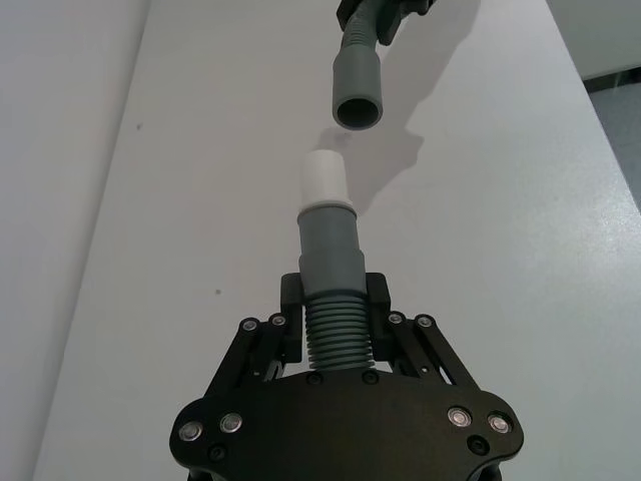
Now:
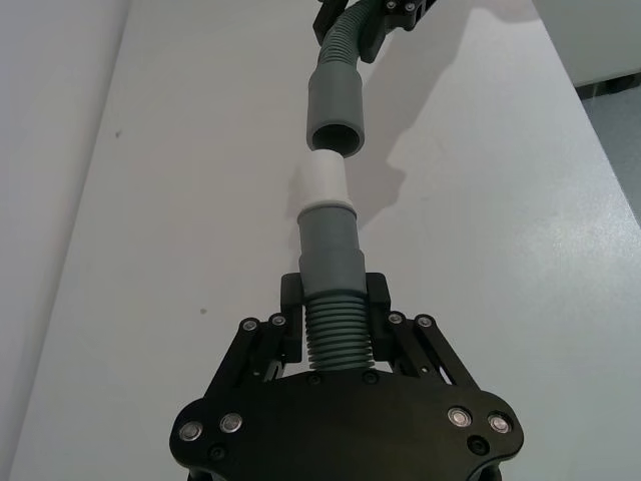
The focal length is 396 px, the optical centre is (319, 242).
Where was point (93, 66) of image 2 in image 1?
[116, 64]
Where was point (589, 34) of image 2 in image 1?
[609, 22]
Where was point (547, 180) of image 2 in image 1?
[549, 166]
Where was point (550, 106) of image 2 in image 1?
[555, 94]
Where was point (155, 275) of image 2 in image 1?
[175, 258]
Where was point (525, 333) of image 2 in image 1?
[522, 311]
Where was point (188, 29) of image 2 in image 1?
[205, 27]
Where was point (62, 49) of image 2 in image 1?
[88, 48]
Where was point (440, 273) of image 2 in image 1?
[442, 255]
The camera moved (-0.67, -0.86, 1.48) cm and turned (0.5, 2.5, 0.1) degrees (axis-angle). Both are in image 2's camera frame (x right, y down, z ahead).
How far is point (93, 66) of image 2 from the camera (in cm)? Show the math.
In image 1: (116, 64)
Lens distortion: small
Without the rotation = (116, 64) rotated by (-0.5, -2.5, -0.1) degrees = (94, 64)
Shift in y = 64 − 66 = -2 px, too small to triangulate
Depth ≈ 43.0 cm
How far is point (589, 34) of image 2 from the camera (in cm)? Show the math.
In image 1: (609, 22)
Lens distortion: small
Without the rotation = (609, 22) rotated by (-0.5, -2.5, -0.1) degrees = (582, 33)
Shift in x = 582 − 589 = -7 px, too small to triangulate
Depth ≈ 83.2 cm
